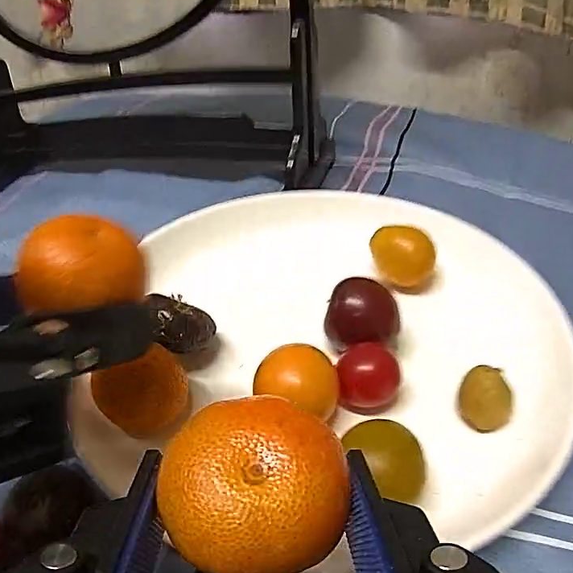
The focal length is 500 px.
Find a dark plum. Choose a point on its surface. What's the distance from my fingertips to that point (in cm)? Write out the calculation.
Where the fingertips would meet: at (259, 474), depth ≈ 12.9 cm
Dark plum: at (362, 311), depth ≈ 23.0 cm
Ahead = object depth - fingertip depth = 23.0 - 12.9 = 10.1 cm
Right of the fingertips ≈ 4.9 cm
Down from the fingertips ≈ -4.9 cm
Straight-line distance = sqrt(ahead^2 + right^2 + down^2) = sqrt(10.1^2 + 4.9^2 + (-4.9)^2) = 12.2 cm
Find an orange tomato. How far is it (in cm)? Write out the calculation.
Location: (298, 382)
Edges: (261, 361), (339, 392)
Size in the image = sqrt((339 - 261)^2 + (392 - 361)^2) = 84 px
Real size ≈ 3.5 cm
Distance from the camera = focal length * real size / size in the image = 500 * 3.5 / 84 = 20.8 cm
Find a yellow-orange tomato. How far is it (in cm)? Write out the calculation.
Location: (402, 257)
Edges: (402, 224), (402, 292)
Size in the image = 292 - 224 = 68 px
Real size ≈ 4.0 cm
Distance from the camera = focal length * real size / size in the image = 500 * 4.0 / 68 = 29.4 cm
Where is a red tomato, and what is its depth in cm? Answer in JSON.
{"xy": [368, 376], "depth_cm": 21.2}
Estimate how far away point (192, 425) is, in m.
0.107
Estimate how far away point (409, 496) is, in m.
0.167
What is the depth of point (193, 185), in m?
0.426
